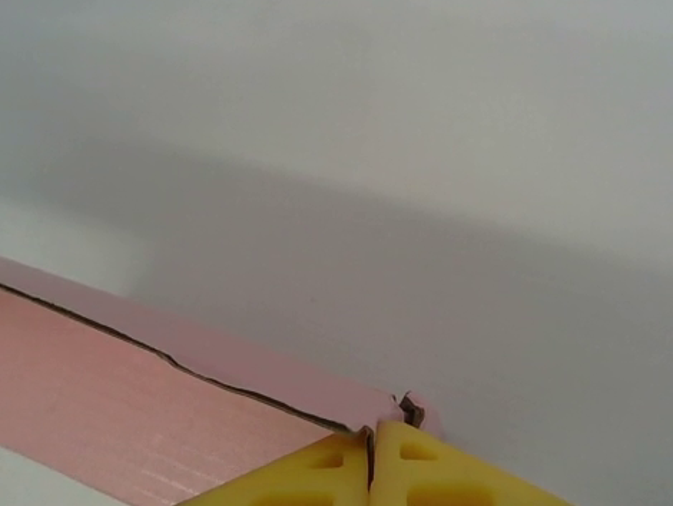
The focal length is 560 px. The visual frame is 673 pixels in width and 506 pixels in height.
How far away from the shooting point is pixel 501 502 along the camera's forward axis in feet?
0.219

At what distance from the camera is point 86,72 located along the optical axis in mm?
321

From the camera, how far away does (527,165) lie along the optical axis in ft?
0.795

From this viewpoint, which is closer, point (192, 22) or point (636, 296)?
point (636, 296)

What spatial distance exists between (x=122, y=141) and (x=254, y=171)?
0.078m

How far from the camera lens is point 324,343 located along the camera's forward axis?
0.230 meters

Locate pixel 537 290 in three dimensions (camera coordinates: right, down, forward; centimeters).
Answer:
(8.1, 1.5, 22.0)

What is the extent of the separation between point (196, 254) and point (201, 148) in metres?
0.058

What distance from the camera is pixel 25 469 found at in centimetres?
23.6

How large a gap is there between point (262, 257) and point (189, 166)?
0.066 meters

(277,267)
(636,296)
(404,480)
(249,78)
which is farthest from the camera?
(249,78)

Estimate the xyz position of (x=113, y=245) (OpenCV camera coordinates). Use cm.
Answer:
(-10.6, -0.4, 27.1)

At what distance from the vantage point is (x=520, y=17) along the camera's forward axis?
274 millimetres

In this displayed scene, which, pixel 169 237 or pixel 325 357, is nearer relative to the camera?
pixel 325 357

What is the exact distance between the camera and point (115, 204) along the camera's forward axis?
0.919ft

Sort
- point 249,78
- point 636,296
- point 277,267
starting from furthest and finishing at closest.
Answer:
point 249,78 > point 277,267 > point 636,296

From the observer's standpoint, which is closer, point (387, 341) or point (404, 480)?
point (404, 480)

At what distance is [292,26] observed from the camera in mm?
302

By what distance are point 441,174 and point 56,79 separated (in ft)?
0.751

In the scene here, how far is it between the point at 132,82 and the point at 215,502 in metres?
0.288

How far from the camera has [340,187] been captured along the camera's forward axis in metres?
0.258

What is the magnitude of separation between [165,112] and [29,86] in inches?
3.69

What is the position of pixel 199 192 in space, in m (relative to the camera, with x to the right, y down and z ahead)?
(-0.065, -0.029, 0.272)
